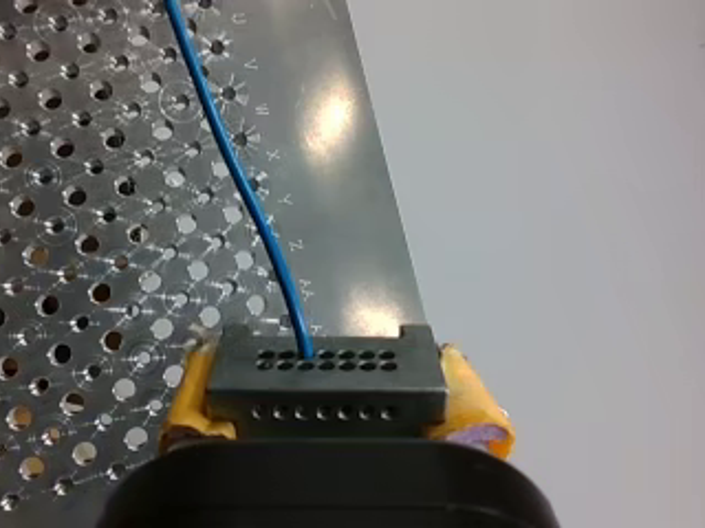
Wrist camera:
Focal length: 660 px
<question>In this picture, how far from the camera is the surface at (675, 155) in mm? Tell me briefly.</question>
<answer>361 millimetres from the camera.</answer>
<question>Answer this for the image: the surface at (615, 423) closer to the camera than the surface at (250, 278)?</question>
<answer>No.</answer>
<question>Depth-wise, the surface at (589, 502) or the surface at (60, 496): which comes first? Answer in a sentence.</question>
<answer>The closer one is the surface at (60, 496).</answer>
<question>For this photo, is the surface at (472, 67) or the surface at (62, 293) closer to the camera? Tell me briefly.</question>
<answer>The surface at (62, 293), I think.</answer>
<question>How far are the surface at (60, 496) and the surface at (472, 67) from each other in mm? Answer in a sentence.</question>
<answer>I get 266 millimetres.</answer>
